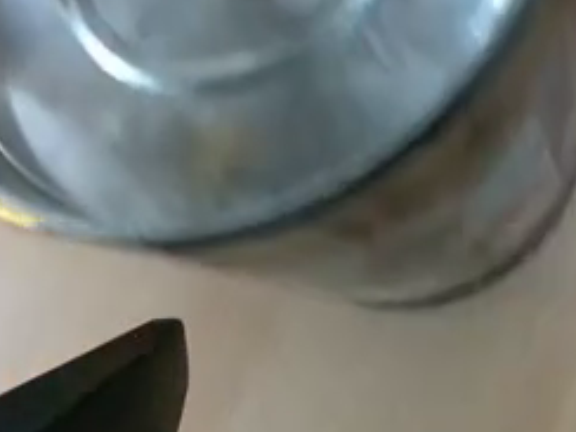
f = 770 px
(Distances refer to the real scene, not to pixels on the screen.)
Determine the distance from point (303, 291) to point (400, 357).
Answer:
The distance from point (303, 291) to point (400, 357) is 2.5 cm.
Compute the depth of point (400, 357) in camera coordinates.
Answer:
The camera depth at point (400, 357) is 15.2 cm.
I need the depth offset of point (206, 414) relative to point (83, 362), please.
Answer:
Relative to the camera, point (206, 414) is deeper than point (83, 362) by 7.3 cm.
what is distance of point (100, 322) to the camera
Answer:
The z-distance from the camera to point (100, 322) is 17.9 cm.
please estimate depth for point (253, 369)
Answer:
From where the picture was taken, point (253, 369) is about 16.3 cm away.
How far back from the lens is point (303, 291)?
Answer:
Relative to the camera, point (303, 291) sits at a depth of 16.2 cm.
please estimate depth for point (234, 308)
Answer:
The depth of point (234, 308) is 16.7 cm.
